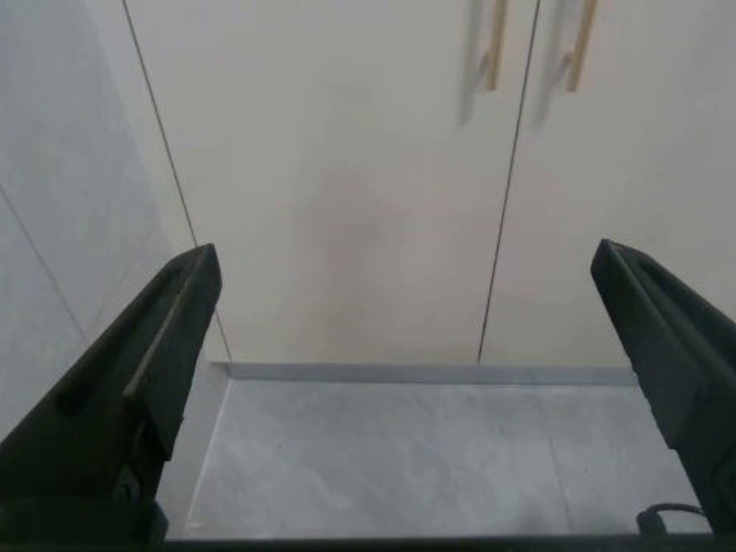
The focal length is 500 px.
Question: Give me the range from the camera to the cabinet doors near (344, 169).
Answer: The cabinet doors near (344, 169) sits about 596 millimeters away.

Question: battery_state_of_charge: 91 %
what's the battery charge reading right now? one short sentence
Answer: The battery charge is at 91%.

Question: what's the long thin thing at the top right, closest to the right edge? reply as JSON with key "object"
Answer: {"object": "door handle"}

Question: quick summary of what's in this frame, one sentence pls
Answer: A dark two-fingered gripper is open in front of pale cabinet doors, above a grey tiled floor.

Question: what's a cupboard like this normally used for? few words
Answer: storing household items

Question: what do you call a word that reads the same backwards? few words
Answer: a palindrome

